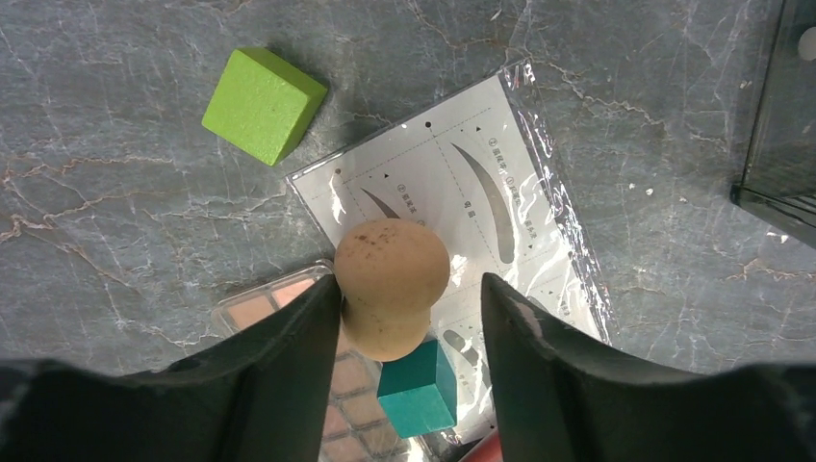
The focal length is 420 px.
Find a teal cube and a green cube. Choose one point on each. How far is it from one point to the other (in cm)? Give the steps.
Teal cube: pixel (418, 379), depth ~ 16.1 cm
Green cube: pixel (267, 96), depth ~ 11.7 cm
Offset in the image plane ~ 10.5 cm
Depth offset = 16.1 - 11.7 = 4.4 cm
Total distance = sqrt(offset in the image plane**2 + depth offset**2) = sqrt(10.5**2 + 4.4**2) = 11.4 cm
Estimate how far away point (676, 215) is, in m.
0.158
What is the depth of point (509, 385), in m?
0.106
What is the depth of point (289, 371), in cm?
8.7
